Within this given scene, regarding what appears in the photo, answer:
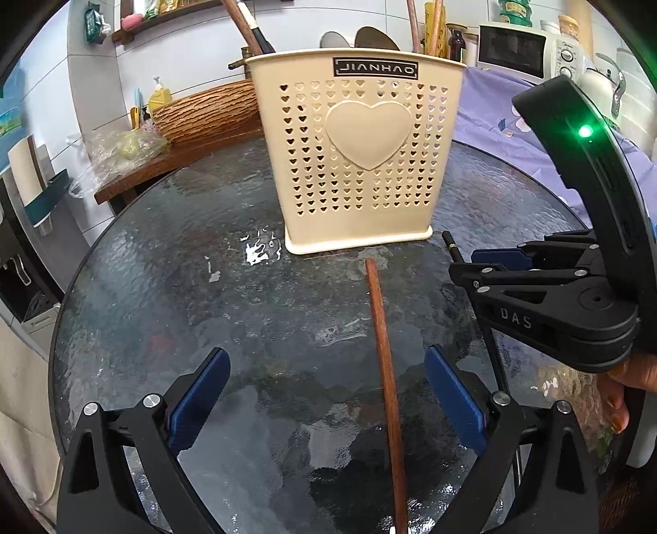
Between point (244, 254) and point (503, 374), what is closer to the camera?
point (503, 374)

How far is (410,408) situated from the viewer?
0.400 feet

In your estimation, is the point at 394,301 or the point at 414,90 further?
the point at 394,301

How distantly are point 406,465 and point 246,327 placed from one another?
0.436 feet

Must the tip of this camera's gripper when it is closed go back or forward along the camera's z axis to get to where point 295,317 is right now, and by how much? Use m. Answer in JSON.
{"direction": "forward", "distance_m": 0.039}

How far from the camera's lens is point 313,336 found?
0.16 meters

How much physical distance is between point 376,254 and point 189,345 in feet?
0.54

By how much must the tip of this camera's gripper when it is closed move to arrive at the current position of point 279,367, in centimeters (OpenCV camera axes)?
(-2.9, 2.1, 1.4)

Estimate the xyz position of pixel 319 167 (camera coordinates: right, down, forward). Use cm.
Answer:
(-0.6, -7.4, 15.9)

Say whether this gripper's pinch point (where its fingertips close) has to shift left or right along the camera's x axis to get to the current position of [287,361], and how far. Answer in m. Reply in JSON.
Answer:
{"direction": "left", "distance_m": 0.025}

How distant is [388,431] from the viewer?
0.11 meters

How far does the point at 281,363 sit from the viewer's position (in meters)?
0.15

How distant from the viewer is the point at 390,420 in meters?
0.12

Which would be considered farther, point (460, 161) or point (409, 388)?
point (460, 161)

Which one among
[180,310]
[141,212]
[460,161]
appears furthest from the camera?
[460,161]

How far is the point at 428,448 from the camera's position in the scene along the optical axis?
0.341 feet

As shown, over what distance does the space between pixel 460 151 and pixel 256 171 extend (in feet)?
1.27

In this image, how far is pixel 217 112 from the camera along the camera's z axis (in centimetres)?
51.1

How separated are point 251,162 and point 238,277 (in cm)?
27.7

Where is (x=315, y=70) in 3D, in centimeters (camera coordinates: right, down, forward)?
(-0.7, -11.6, 10.7)

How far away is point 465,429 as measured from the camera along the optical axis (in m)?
0.07

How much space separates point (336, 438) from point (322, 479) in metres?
0.03

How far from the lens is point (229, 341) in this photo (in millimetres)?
158

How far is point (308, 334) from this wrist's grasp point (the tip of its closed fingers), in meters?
0.03

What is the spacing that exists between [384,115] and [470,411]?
160mm

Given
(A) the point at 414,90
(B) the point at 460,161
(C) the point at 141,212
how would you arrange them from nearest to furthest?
(A) the point at 414,90 < (C) the point at 141,212 < (B) the point at 460,161

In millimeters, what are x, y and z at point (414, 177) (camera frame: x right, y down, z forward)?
(64, -74, 171)
